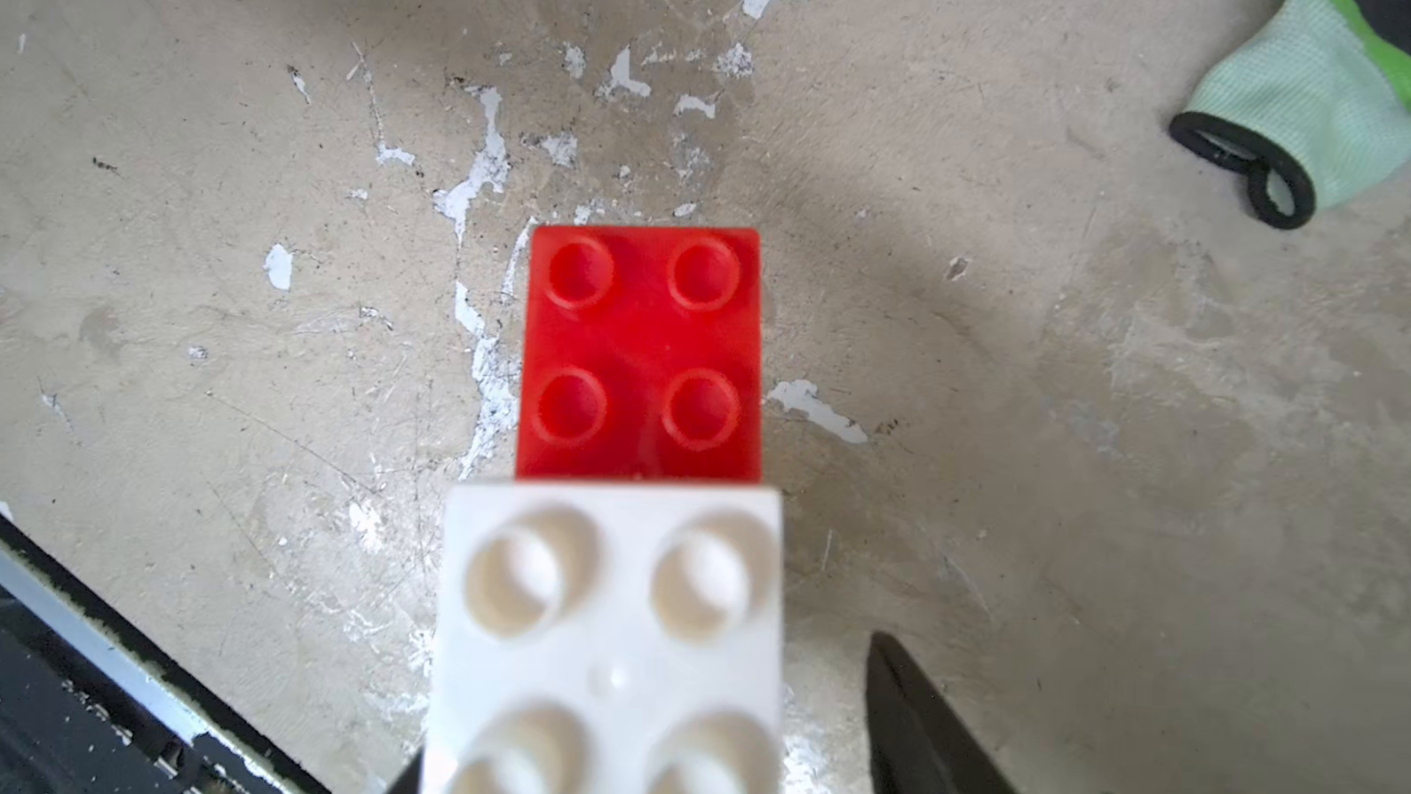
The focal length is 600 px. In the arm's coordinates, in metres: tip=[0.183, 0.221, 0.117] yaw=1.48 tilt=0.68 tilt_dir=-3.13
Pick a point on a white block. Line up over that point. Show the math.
White block: pixel (606, 648)
Spot straight below the gripper: (698, 671)
Offset right in the image ≈ -0.006 m
Offset up in the image ≈ 0.013 m
Image right, in the arm's axes = (cos(yaw), sin(yaw)) = (cos(1.48), sin(1.48)) = (0.091, 0.996)
Image up, in the arm's axes = (-sin(yaw), cos(yaw)) = (-0.996, 0.091)
Move = offset right × image right + offset up × image up = -0.006 × (0.091, 0.996) + 0.013 × (-0.996, 0.091) = (-0.013, -0.005) m
Goal = tip + move = (0.183, 0.221) + (-0.013, -0.005) = (0.170, 0.216) m
Distance to move = √((-0.013)² + (-0.005)²) = 0.014 m
Lined up before moving (within 0.02 m)? 0.014 < 0.02, so yes
